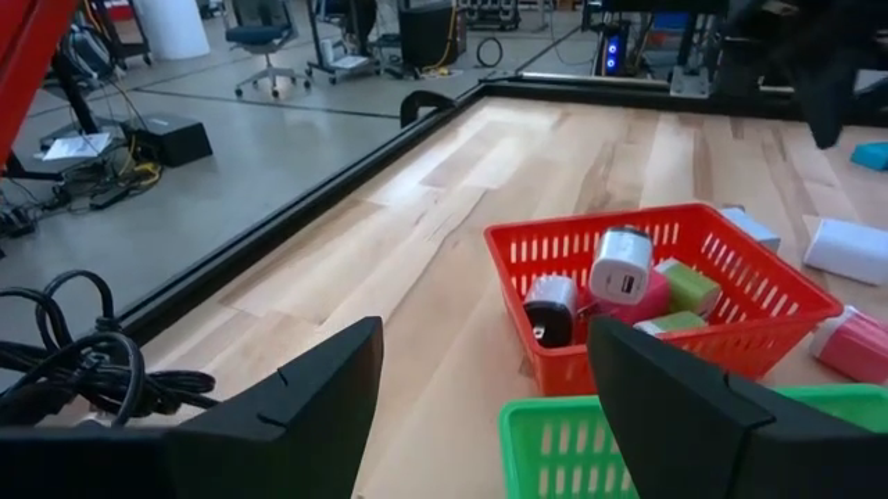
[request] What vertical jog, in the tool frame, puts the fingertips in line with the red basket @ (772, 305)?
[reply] down 5.2 cm
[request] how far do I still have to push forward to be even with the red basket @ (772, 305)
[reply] 11.8 cm
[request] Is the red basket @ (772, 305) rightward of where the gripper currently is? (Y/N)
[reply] Y
